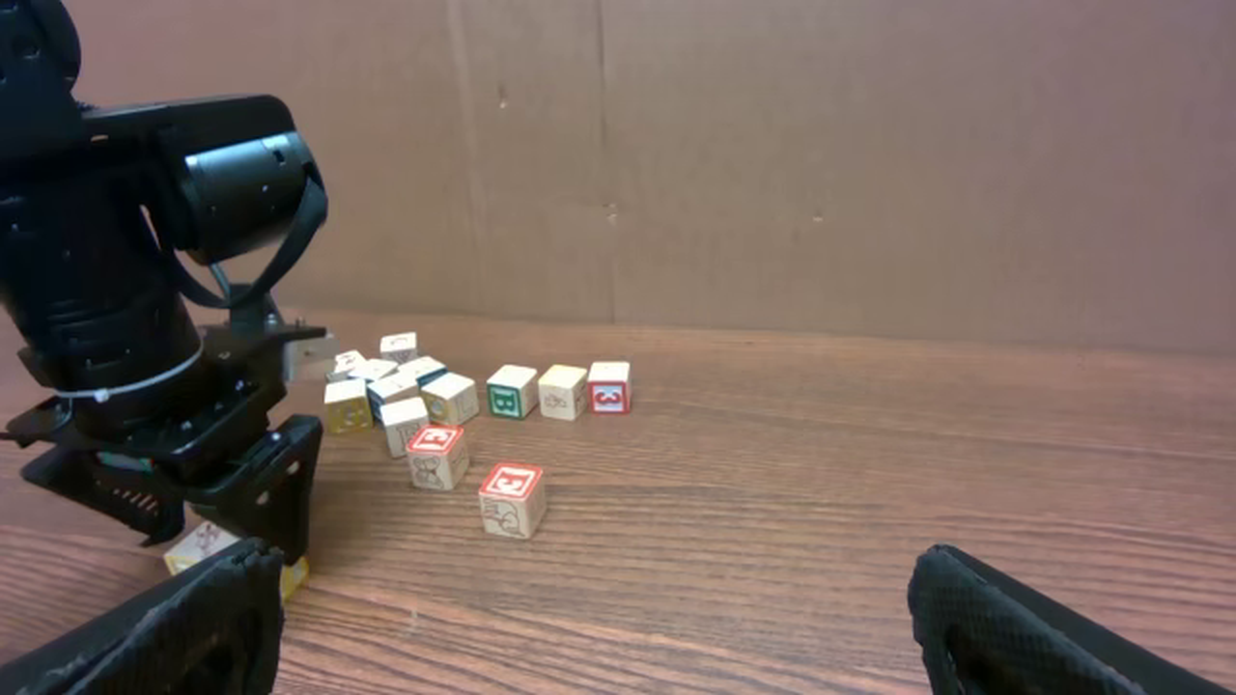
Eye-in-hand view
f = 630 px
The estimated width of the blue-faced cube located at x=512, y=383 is 38 millimeters.
